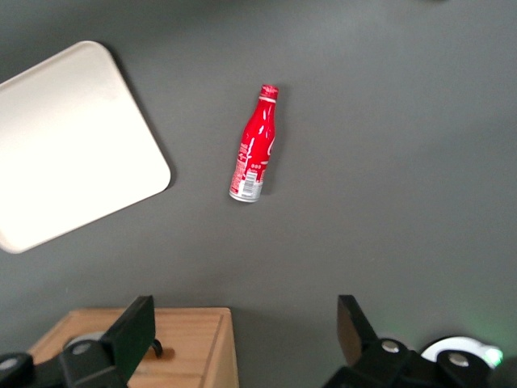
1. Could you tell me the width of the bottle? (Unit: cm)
5.1
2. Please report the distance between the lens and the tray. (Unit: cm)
54.2
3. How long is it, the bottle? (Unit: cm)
18.7
